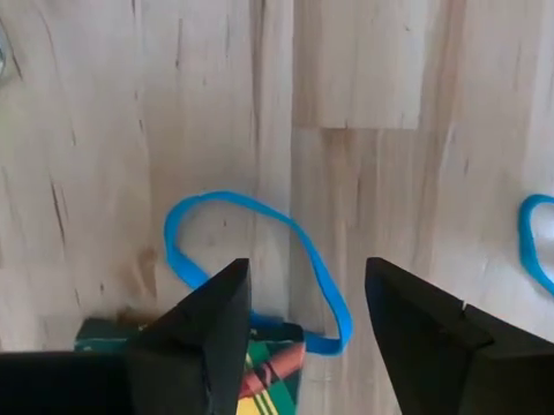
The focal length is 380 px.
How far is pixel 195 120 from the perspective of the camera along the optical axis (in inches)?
4.61

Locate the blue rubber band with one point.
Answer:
(309, 274)

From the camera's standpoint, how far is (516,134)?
0.137 metres

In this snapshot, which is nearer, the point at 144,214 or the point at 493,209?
the point at 144,214

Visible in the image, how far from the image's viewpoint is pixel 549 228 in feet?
0.483

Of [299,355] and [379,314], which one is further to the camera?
[299,355]

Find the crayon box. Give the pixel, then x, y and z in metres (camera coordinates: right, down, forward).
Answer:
[278,351], at (0.001, 0.049, 0.127)

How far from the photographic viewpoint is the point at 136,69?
111mm

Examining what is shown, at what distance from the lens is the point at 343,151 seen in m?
0.127

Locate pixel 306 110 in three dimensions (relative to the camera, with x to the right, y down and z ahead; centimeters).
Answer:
(1.0, -3.2, 12.2)

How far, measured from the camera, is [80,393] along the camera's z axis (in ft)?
0.115

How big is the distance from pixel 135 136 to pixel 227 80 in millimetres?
34

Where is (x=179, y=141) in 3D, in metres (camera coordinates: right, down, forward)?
(-0.031, -0.021, 0.118)

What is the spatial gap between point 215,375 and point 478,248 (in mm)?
120

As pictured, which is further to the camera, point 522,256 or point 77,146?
point 522,256

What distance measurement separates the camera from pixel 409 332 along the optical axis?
0.078 metres

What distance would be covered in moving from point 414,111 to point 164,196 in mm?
90

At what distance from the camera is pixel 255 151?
0.122m

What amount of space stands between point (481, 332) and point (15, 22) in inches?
5.42
